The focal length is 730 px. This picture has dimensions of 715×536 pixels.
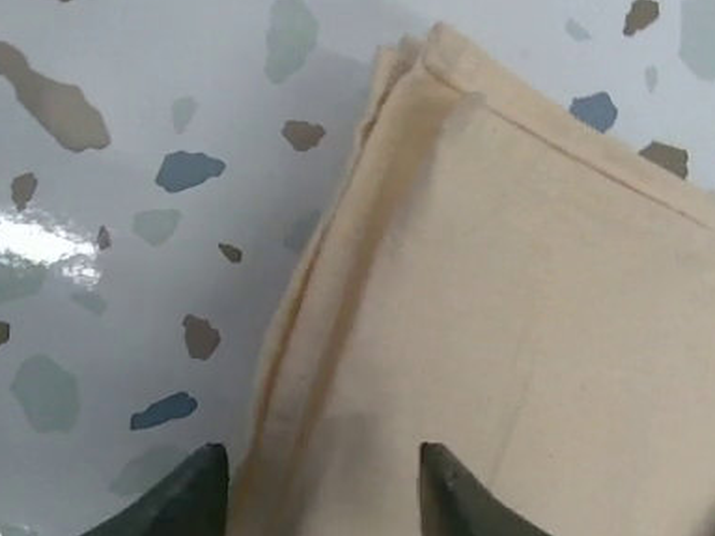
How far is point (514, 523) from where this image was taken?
98mm

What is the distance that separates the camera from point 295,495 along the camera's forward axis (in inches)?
6.87

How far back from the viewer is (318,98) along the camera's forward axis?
184 millimetres

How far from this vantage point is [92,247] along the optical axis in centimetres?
17.1

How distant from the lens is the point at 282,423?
0.175m

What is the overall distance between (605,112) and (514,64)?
30mm

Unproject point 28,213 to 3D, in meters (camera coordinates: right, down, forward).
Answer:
(-0.075, -0.012, 0.168)

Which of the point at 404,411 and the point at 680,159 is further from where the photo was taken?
the point at 680,159

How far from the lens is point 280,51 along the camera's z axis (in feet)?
0.598

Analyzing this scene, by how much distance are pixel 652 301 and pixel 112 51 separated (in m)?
0.157

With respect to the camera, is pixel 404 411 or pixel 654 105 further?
pixel 654 105

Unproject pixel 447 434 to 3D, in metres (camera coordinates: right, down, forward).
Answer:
(0.023, 0.043, 0.186)

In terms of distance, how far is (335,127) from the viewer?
185 mm

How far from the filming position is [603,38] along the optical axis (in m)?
0.204

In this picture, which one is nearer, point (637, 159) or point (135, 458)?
point (135, 458)

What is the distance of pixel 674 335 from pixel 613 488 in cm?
4.8

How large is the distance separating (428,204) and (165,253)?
0.218 ft

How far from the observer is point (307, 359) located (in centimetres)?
17.7

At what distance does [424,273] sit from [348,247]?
0.84 inches

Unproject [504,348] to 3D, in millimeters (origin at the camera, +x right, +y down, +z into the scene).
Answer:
(39, 21, 192)

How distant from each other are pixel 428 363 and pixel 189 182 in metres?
0.074
